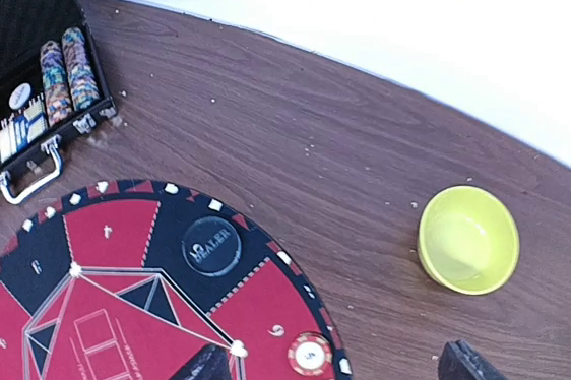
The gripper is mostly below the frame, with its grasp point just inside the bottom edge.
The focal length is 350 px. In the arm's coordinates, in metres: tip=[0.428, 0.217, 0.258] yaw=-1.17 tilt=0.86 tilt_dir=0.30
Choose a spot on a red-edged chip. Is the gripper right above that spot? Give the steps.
Red-edged chip: at (310, 353)
Going straight down, the gripper lands at: (305, 342)
Gap right in the picture ≈ 0.004 m
Gap up in the picture ≈ -0.010 m
Picture right, in the arm's axes = (cos(yaw), sin(yaw)) = (cos(-1.17), sin(-1.17)) = (0.390, -0.921)
Picture up, in the arm's axes = (-sin(yaw), cos(yaw)) = (0.921, 0.390)
Move = gap right · picture right + gap up · picture up = 0.004 · (0.390, -0.921) + (-0.010) · (0.921, 0.390) = (-0.008, -0.008) m
Target = tip + move = (0.428, 0.217) + (-0.008, -0.008) = (0.420, 0.209) m
Distance to move = √((-0.008)² + (-0.008)²) = 0.011 m
Lined up (within 0.02 m)? 0.011 < 0.02, so yes
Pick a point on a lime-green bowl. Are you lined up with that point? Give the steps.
Lime-green bowl: at (468, 237)
Going straight down, the gripper lands at: (305, 342)
Gap right in the picture ≈ 0.181 m
Gap up in the picture ≈ 0.106 m
Picture right, in the arm's axes = (cos(yaw), sin(yaw)) = (cos(-1.17), sin(-1.17)) = (0.390, -0.921)
Picture up, in the arm's axes = (-sin(yaw), cos(yaw)) = (0.921, 0.390)
Move = gap right · picture right + gap up · picture up = 0.181 · (0.390, -0.921) + 0.106 · (0.921, 0.390) = (0.168, -0.125) m
Target = tip + move = (0.428, 0.217) + (0.168, -0.125) = (0.596, 0.092) m
Distance to move = √(0.168² + (-0.125)²) = 0.209 m
Lined up (within 0.02 m)? 0.209 ≥ 0.02, so no
